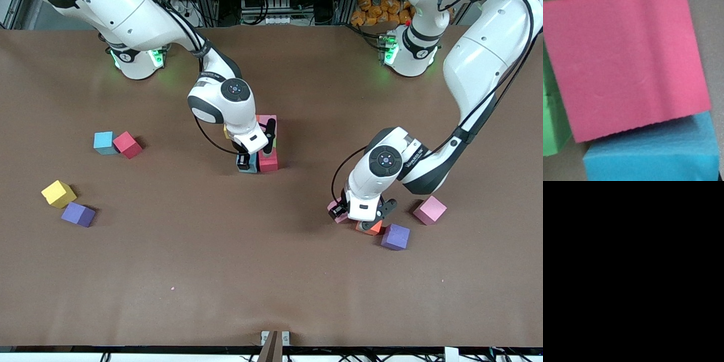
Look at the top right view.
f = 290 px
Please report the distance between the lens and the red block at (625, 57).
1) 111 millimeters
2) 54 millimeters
1

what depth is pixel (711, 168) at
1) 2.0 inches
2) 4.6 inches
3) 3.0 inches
2

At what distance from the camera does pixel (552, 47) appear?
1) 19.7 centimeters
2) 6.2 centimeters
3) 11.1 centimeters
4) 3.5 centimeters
3

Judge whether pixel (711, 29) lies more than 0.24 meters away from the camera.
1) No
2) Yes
1

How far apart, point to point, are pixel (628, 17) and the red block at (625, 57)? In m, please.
0.015 meters

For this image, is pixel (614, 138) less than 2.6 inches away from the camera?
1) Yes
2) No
2

